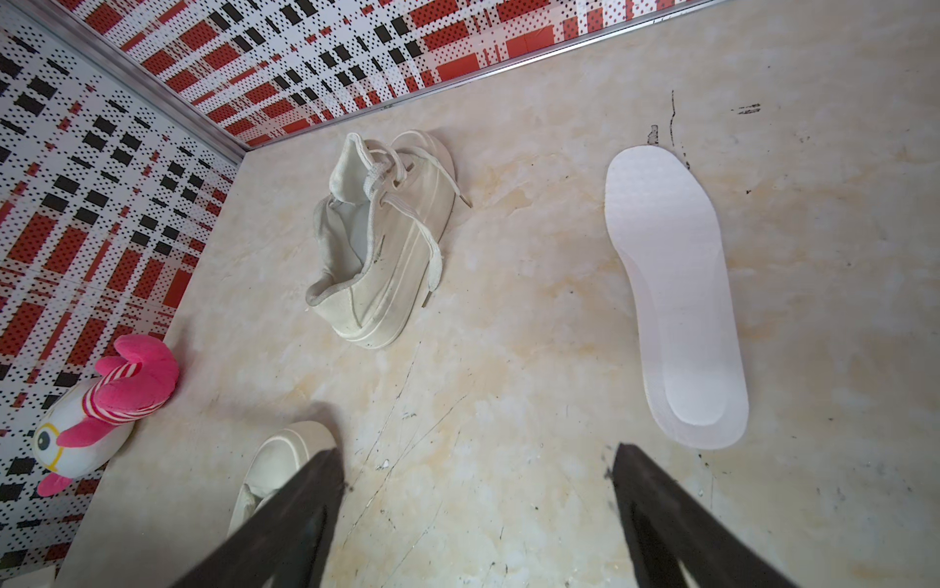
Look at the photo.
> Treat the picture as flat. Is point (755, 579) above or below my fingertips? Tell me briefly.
Point (755, 579) appears below the fingertips in the picture.
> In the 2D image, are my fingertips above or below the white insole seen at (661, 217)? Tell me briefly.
The fingertips appear below the white insole seen at (661, 217) in the 2D image.
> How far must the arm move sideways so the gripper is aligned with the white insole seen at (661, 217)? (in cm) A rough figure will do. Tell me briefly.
16 cm to the right.
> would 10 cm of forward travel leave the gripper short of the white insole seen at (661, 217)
Yes
